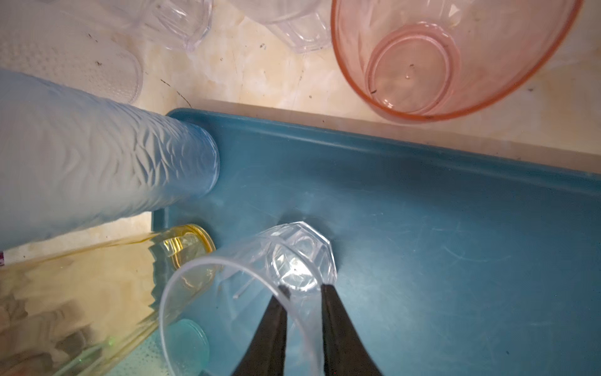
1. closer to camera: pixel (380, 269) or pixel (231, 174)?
pixel (380, 269)
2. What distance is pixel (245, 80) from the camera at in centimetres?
18.5
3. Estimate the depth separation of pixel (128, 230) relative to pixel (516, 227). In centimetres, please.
12.5
